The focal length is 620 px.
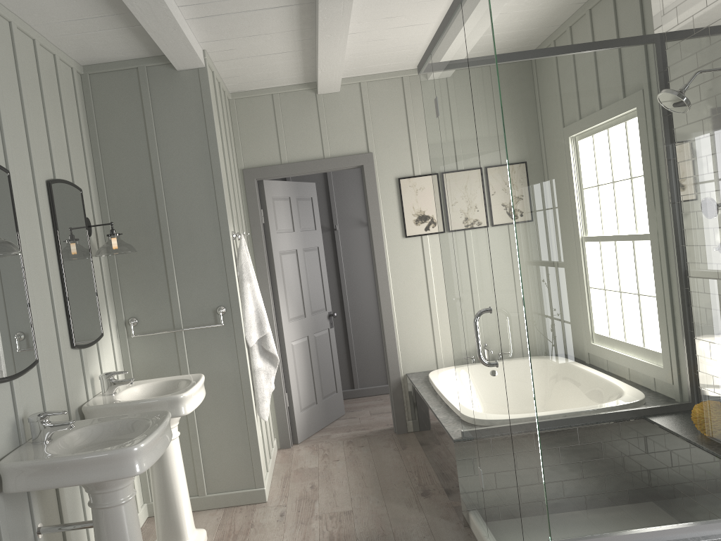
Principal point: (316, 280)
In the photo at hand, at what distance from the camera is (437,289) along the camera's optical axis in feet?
15.9

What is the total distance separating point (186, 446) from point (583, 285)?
107 inches

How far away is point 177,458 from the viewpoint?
3.28 metres

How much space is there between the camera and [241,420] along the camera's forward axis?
3.85m

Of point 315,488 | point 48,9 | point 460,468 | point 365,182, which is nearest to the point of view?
point 48,9

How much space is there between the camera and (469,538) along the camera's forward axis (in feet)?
10.1

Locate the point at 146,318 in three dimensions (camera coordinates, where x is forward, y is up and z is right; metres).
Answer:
(3.82, -0.23, -1.04)

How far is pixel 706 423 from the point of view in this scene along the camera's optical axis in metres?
1.97

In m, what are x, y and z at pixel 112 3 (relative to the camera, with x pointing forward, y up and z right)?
(2.92, 1.30, -0.96)

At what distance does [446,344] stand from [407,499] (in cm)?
153

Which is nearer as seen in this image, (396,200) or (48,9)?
(48,9)

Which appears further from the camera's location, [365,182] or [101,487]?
[365,182]

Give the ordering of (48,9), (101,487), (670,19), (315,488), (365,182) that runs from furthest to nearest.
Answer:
(365,182)
(315,488)
(48,9)
(101,487)
(670,19)

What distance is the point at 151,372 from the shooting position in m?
3.83

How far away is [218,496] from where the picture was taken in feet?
12.7

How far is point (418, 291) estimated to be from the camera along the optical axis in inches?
190

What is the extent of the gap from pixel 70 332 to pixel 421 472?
234 cm

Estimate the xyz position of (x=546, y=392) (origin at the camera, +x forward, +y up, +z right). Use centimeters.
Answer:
(196, -35, 72)

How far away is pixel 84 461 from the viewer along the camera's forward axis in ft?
7.28

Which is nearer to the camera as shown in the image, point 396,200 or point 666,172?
point 666,172

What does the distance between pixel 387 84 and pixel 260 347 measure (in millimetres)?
2259

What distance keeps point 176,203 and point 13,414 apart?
1.69 meters

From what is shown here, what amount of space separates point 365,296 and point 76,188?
3.36 m
